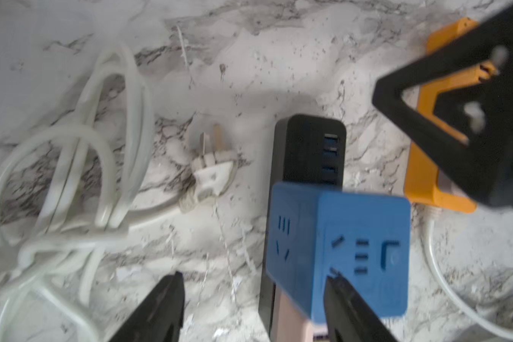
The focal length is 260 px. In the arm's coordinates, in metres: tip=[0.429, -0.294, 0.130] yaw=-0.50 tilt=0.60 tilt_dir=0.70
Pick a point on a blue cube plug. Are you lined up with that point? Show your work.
Blue cube plug: at (333, 233)
Spot straight below the gripper: (218, 223)
Offset right in the image ≈ 0.047 m
Offset up in the image ≈ 0.011 m, ignoring height (the point only appears below the landing spot because of the viewpoint)
Image right, in the arm's axes = (cos(yaw), sin(yaw)) = (cos(-0.50), sin(-0.50)) = (0.878, -0.479)
Image up, in the arm's axes = (-sin(yaw), cos(yaw)) = (0.479, 0.878)
Move = offset right × image right + offset up × image up = 0.047 × (0.878, -0.479) + 0.011 × (0.479, 0.878) = (0.047, -0.013) m
Goal = tip + move = (0.429, -0.294) + (0.047, -0.013) = (0.476, -0.307) m
Distance to move = √(0.047² + (-0.013)²) = 0.049 m
Lined up (within 0.02 m)? 0.049 ≥ 0.02, so no
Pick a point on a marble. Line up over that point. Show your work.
Marble: at (306, 1)
Spot straight below the gripper: (218, 223)
Offset right in the image ≈ 0.076 m
Offset up in the image ≈ 0.180 m
Image right, in the arm's axes = (cos(yaw), sin(yaw)) = (cos(-0.50), sin(-0.50)) = (0.878, -0.479)
Image up, in the arm's axes = (-sin(yaw), cos(yaw)) = (0.479, 0.878)
Move = offset right × image right + offset up × image up = 0.076 × (0.878, -0.479) + 0.180 × (0.479, 0.878) = (0.153, 0.122) m
Goal = tip + move = (0.429, -0.294) + (0.153, 0.122) = (0.582, -0.172) m
Distance to move = √(0.153² + 0.122²) = 0.196 m
Lined up already (within 0.02 m)? 0.196 ≥ 0.02, so no
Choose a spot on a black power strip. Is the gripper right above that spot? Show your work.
Black power strip: at (308, 152)
Spot straight below the gripper: (218, 223)
Offset right in the image ≈ 0.059 m
Offset up in the image ≈ 0.052 m
Image right, in the arm's axes = (cos(yaw), sin(yaw)) = (cos(-0.50), sin(-0.50)) = (0.878, -0.479)
Image up, in the arm's axes = (-sin(yaw), cos(yaw)) = (0.479, 0.878)
Move = offset right × image right + offset up × image up = 0.059 × (0.878, -0.479) + 0.052 × (0.479, 0.878) = (0.077, 0.017) m
Goal = tip + move = (0.429, -0.294) + (0.077, 0.017) = (0.506, -0.277) m
Distance to move = √(0.077² + 0.017²) = 0.079 m
Lined up (within 0.02 m)? 0.079 ≥ 0.02, so no
